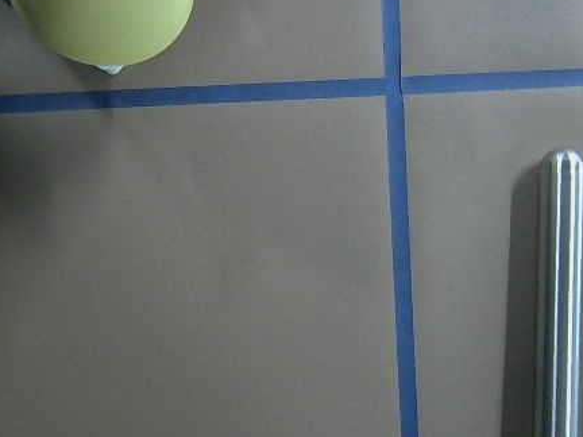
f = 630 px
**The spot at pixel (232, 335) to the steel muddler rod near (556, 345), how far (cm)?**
17.6

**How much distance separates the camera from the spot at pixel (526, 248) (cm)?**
34.6

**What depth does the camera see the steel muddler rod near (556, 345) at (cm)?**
32.8

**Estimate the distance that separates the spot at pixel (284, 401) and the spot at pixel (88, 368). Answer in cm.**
11.0

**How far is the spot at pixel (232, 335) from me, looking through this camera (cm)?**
35.0

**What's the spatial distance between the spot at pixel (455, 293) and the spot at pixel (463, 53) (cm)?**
13.3

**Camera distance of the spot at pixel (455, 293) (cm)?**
34.7

